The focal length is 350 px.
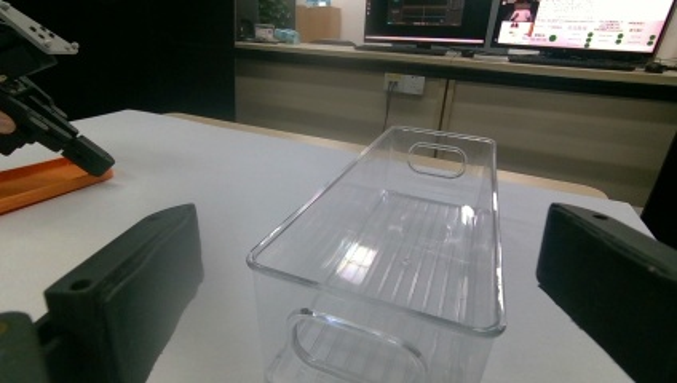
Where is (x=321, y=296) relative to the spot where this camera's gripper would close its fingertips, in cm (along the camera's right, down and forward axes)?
(-1.5, 3.4, 2.0)

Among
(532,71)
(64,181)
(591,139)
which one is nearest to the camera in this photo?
(64,181)

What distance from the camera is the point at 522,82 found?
1.01 m

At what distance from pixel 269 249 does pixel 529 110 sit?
4.912 feet

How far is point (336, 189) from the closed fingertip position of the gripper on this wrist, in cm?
11.4

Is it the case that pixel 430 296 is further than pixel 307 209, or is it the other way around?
pixel 430 296

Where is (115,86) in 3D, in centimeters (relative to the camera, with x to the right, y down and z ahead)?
(-86.3, -40.4, 133.8)

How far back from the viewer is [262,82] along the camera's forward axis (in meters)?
1.74

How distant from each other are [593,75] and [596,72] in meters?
0.04

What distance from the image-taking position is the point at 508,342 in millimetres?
202

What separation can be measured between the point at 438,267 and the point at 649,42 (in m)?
1.73

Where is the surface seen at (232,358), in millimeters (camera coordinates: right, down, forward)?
(-57, 90, 185)

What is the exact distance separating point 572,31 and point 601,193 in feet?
4.49

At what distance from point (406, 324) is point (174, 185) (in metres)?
0.32

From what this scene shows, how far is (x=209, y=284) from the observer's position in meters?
0.24

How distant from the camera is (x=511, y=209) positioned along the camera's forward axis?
1.170 ft

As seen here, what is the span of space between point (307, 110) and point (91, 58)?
2.889ft

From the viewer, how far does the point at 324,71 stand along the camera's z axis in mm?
1603

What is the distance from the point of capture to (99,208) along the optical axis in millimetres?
321

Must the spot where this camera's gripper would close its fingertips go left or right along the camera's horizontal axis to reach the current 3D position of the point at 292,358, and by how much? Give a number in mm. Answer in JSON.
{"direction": "left", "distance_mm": 29}

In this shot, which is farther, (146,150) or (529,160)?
(529,160)

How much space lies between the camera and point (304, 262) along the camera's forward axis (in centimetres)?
20.2

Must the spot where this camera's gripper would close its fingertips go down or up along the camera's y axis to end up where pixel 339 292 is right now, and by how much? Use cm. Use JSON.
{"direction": "down", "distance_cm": 3.1}

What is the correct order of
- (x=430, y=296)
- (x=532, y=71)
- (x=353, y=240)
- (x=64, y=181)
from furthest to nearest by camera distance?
(x=532, y=71)
(x=64, y=181)
(x=353, y=240)
(x=430, y=296)

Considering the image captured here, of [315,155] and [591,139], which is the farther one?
[591,139]

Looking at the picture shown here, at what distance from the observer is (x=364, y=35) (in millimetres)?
1869

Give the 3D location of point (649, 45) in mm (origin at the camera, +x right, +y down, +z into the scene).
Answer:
(1234, -577, 1369)
